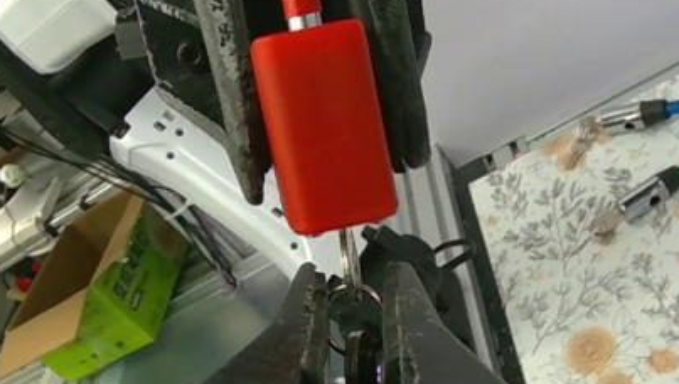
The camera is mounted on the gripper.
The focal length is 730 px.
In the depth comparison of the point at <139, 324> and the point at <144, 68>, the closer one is the point at <144, 68>.
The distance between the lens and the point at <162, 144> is 516mm.
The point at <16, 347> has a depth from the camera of 853mm.
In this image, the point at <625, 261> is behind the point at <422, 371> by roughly 496mm.
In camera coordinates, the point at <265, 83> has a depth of 109mm.
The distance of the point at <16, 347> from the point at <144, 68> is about 488mm.
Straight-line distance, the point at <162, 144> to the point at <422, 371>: 452mm.
